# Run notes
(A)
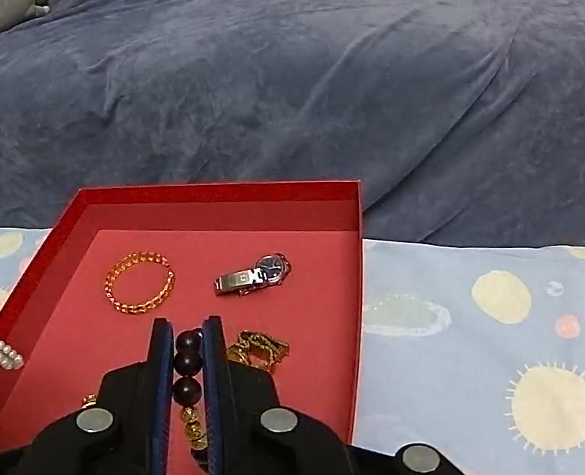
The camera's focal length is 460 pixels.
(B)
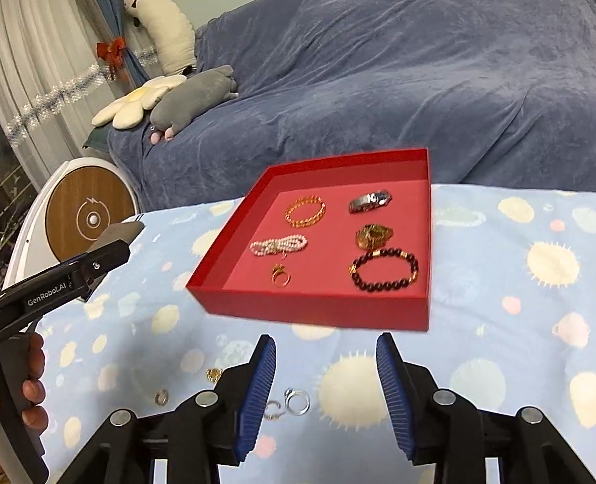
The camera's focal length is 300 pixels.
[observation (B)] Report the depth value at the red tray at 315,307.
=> 24.6 cm.
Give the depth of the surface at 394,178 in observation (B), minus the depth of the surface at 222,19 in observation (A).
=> -37.1 cm.
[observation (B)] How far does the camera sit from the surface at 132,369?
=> 29.9 cm.
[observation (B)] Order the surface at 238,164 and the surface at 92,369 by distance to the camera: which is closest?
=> The surface at 92,369.
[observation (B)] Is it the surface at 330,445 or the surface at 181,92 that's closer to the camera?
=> The surface at 330,445.
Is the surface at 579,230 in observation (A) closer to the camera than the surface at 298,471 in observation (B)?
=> No.
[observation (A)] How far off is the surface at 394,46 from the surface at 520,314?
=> 50.4 cm.
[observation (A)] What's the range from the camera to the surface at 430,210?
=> 75.2 cm.
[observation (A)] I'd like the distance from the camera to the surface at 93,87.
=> 74.8 cm.
